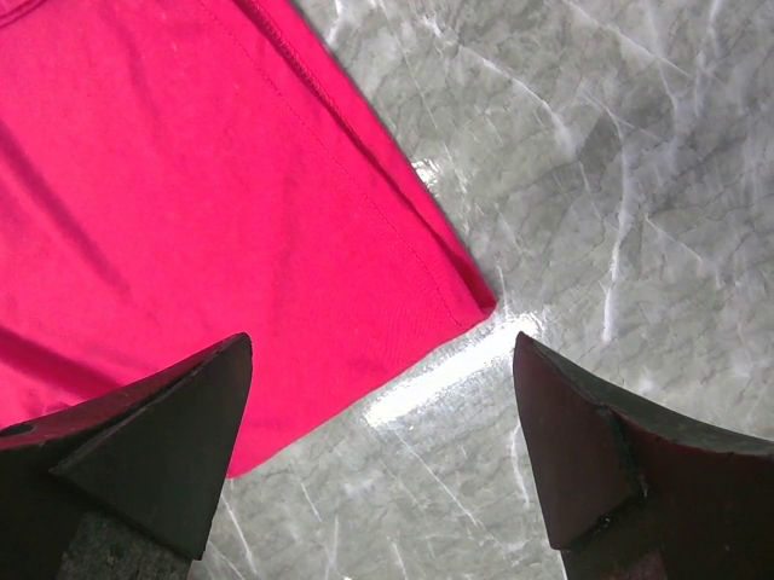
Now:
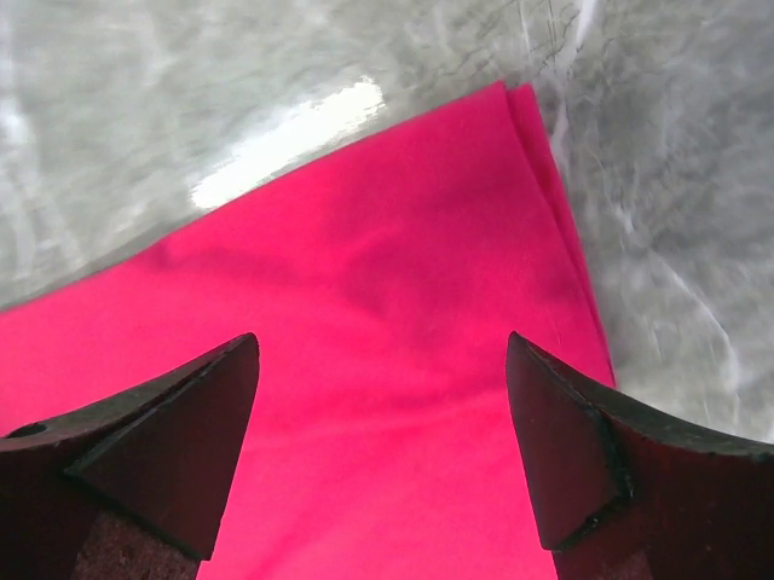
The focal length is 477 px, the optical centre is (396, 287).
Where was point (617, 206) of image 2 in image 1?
[423, 17]
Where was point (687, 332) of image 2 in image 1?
[514, 111]
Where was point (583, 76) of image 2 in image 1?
out of view
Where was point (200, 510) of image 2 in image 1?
on the gripper
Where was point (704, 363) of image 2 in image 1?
[540, 137]
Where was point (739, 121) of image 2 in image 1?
out of view
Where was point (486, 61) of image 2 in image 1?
out of view
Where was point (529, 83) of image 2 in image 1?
out of view
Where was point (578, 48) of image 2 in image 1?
out of view
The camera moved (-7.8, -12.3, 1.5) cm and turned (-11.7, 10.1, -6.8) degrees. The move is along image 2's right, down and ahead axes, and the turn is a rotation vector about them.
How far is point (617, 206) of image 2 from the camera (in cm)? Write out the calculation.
Match in image 1: (423, 17)
Lens distortion: small
Corrected for the turn = (423, 17) rotated by (11.7, -10.1, 6.8) degrees = (379, -129)
Shift in y = -129 - 206 = -335 px
Pixels from centre = -129 - 287 = -416 px
Depth = (focal length * move down - pixels from centre * move ahead) / shift = (477 * (-12.3) - (-416) * 1.5) / (-335) = (-5867.1 - (-624)) / (-335) = -5243.1 / (-335) = 15.7 cm
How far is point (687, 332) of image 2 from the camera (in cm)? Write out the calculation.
Match in image 1: (514, 111)
Lens distortion: small
Corrected for the turn = (514, 111) rotated by (11.7, -10.1, 6.8) degrees = (462, 10)
Shift in y = 10 - 332 = -322 px
Pixels from centre = 10 - 287 = -277 px
Depth = (focal length * move down - pixels from centre * move ahead) / shift = (477 * (-12.3) - (-277) * 1.5) / (-322) = (-5867.1 - (-415.5)) / (-322) = -5451.6 / (-322) = 16.9 cm
